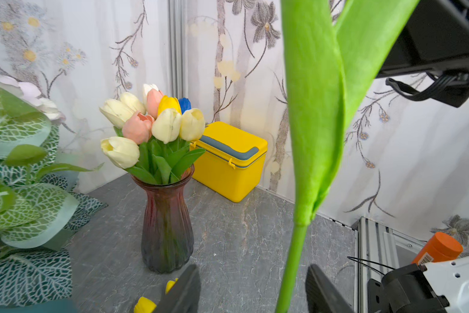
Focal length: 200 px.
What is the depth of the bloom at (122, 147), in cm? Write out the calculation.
Real span: about 3.0 cm
Edge pixels: (110, 159), (131, 140)
Span in pixels = sqrt((131 - 110)^2 + (159 - 140)^2) = 28 px
Depth = focal length * real span / span in pixels = 200 * 3.0 / 28 = 21.4 cm
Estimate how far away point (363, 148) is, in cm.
57.2
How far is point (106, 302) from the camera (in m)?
0.35
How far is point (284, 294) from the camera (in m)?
0.08
